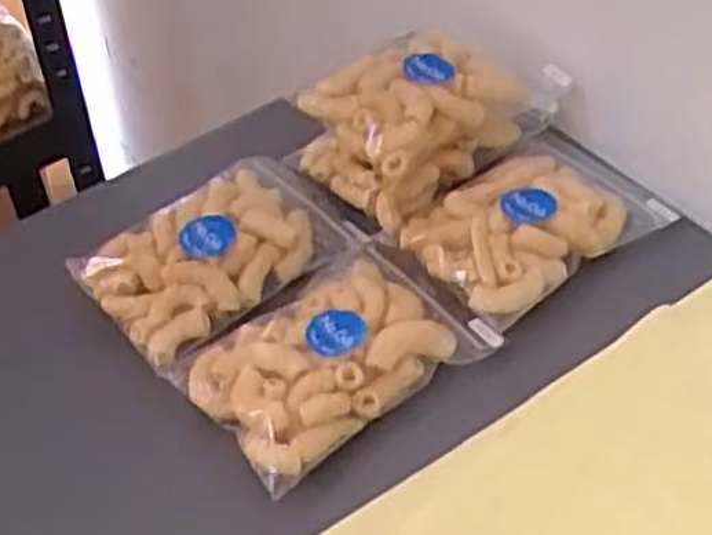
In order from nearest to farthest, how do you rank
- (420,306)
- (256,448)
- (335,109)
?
(256,448) → (420,306) → (335,109)

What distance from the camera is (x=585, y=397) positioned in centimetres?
48.7

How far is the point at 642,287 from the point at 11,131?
0.702 m

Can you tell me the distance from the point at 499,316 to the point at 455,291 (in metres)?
0.026

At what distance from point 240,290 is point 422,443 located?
0.126 meters

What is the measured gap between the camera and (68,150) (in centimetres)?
104.2

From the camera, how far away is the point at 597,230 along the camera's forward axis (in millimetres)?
550

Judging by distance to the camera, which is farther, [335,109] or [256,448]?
[335,109]

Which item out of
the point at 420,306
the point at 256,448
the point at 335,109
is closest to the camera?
the point at 256,448

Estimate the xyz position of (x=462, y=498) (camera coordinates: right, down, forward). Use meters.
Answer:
(0.048, 0.104, 0.451)

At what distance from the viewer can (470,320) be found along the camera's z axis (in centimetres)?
50.7

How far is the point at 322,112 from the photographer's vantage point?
0.576 meters

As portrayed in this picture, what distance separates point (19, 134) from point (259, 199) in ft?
1.774

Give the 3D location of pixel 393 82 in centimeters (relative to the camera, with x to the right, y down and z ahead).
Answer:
(2.1, -10.5, 56.8)

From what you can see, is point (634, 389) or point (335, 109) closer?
point (634, 389)

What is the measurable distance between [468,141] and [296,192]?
0.346 ft

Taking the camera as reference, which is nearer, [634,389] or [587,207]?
[634,389]

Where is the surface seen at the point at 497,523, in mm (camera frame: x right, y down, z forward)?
(63, 113, 443)

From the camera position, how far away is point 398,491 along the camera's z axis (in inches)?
17.95

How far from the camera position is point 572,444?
471mm

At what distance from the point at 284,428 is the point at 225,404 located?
31mm

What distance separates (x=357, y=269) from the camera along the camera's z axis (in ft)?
1.726

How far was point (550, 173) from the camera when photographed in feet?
1.882
